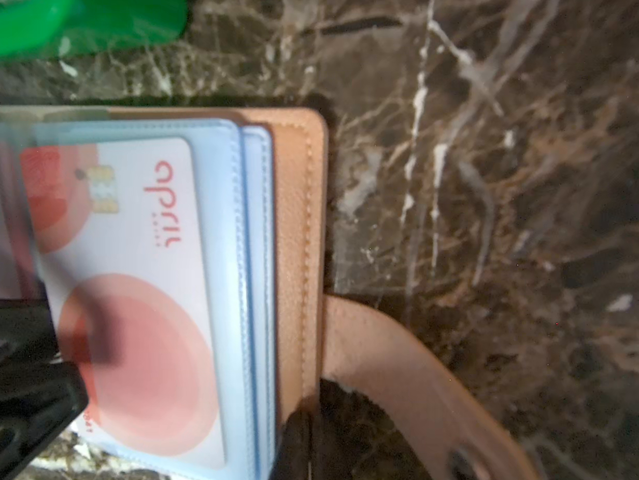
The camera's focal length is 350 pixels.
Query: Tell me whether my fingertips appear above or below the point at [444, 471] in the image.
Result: Above
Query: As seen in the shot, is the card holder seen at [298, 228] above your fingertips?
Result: Yes
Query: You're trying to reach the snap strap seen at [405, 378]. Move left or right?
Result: Right
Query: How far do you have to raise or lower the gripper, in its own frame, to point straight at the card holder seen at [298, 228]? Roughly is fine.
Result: 2 in up
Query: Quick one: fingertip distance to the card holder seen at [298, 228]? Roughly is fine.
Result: 2 in
